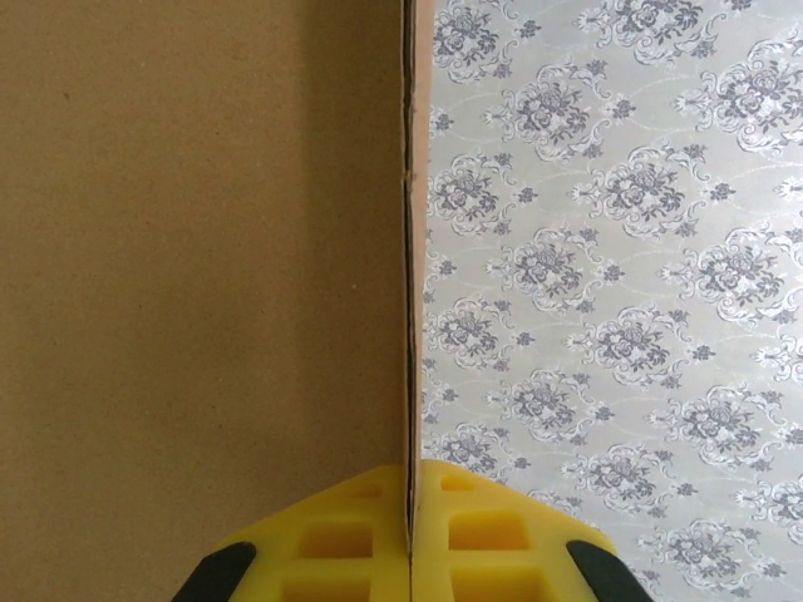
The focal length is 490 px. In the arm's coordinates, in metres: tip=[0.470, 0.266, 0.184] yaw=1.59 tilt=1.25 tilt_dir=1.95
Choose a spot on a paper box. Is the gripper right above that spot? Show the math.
Paper box: at (201, 251)
Where the gripper would land: (54, 433)
Offset right in the image ≈ 0.013 m
Offset up in the image ≈ 0.046 m
Image right, in the arm's axes = (cos(yaw), sin(yaw)) = (cos(1.59), sin(1.59)) = (-0.019, 1.000)
Image up, in the arm's axes = (-sin(yaw), cos(yaw)) = (-1.000, -0.019)
Move = offset right * image right + offset up * image up = 0.013 * (-0.019, 1.000) + 0.046 * (-1.000, -0.019) = (-0.046, 0.012) m
Target = tip + move = (0.470, 0.266) + (-0.046, 0.012) = (0.424, 0.278) m
Distance to move = sqrt((-0.046)^2 + 0.012^2) = 0.048 m
Lined up (within 0.02 m)? 0.048 >= 0.02, so no
